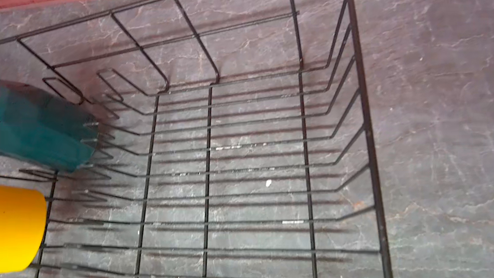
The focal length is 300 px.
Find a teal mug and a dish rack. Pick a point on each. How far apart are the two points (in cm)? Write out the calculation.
Teal mug: pixel (26, 123), depth ~ 30.7 cm
Dish rack: pixel (219, 219), depth ~ 33.7 cm
Offset in the image plane ~ 22.3 cm
Depth offset = 33.7 - 30.7 = 3.0 cm
Total distance = sqrt(offset in the image plane**2 + depth offset**2) = sqrt(22.3**2 + 3.0**2) = 22.5 cm
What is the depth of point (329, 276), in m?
0.288
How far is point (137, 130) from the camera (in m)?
0.408
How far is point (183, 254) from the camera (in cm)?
33.8
